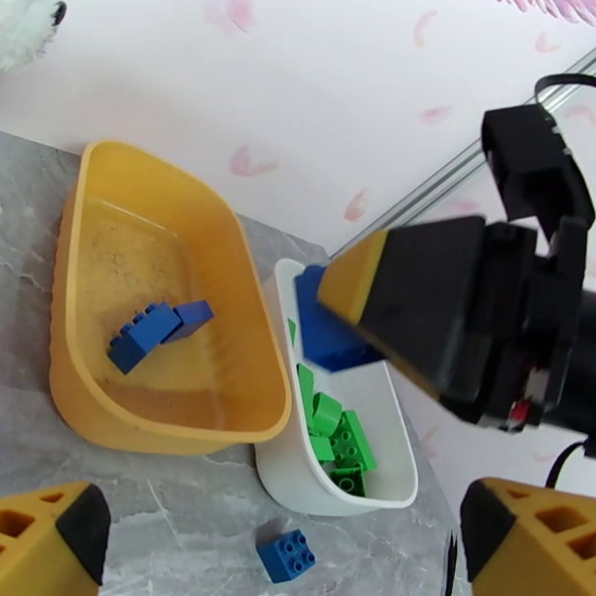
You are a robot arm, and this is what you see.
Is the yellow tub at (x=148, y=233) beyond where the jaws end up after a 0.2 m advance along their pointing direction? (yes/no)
yes
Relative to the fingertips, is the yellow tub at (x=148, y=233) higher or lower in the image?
higher
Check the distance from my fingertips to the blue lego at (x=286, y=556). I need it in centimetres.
roughly 20.6 cm
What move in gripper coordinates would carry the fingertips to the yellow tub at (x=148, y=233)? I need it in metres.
0.129 m left; 0.028 m down; 0.299 m forward
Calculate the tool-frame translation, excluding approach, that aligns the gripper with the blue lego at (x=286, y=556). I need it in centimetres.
0.3 cm left; 18.8 cm down
